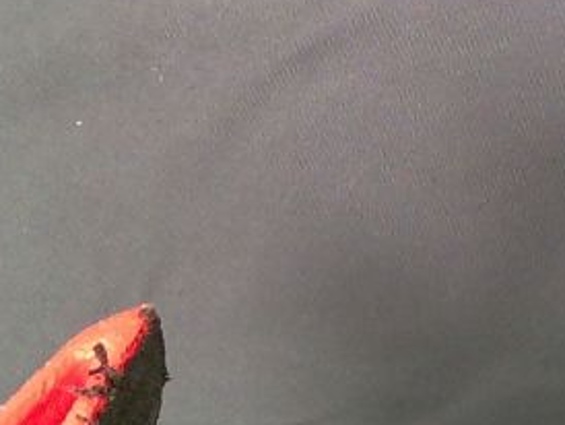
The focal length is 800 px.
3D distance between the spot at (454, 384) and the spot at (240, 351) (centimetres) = 5.5
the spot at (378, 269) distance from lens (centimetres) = 19.5
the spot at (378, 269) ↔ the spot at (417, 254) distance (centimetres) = 1.0
